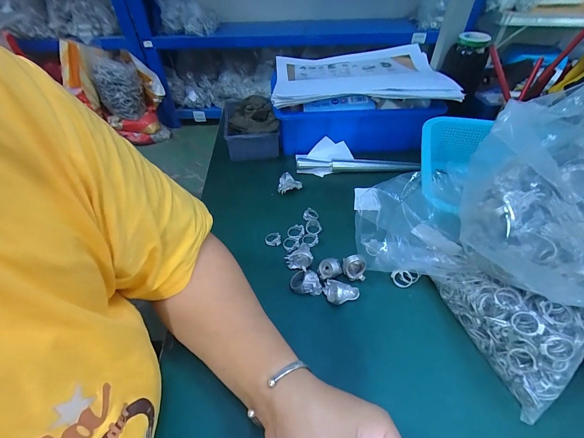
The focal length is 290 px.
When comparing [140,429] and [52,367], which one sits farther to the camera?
[140,429]

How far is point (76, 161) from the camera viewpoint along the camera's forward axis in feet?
0.504

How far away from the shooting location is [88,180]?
16.1cm

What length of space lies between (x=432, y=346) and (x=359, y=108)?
0.370m

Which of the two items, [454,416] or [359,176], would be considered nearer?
[454,416]

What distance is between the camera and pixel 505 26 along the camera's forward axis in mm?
1330

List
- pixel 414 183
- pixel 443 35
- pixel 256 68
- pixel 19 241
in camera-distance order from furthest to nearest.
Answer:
pixel 256 68, pixel 443 35, pixel 414 183, pixel 19 241

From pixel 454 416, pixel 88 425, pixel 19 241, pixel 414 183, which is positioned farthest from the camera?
pixel 414 183

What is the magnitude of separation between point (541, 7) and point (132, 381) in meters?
2.026

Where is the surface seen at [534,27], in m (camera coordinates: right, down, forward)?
(1.121, -0.884, 1.337)

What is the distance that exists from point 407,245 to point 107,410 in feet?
1.041

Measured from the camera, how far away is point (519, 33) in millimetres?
1369

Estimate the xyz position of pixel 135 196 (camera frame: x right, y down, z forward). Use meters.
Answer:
(-0.107, -0.016, 0.197)

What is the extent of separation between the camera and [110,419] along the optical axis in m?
0.175

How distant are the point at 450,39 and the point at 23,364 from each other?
0.656 meters

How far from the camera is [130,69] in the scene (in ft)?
7.580

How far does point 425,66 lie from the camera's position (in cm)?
54.5

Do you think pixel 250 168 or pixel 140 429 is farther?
pixel 250 168

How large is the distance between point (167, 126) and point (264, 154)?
7.461 ft

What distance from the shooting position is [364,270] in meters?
0.344

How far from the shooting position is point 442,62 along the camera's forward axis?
0.525 metres

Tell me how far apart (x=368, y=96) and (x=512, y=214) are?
288 mm

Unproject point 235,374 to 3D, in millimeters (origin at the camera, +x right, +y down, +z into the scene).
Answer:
(-45, 125, 232)
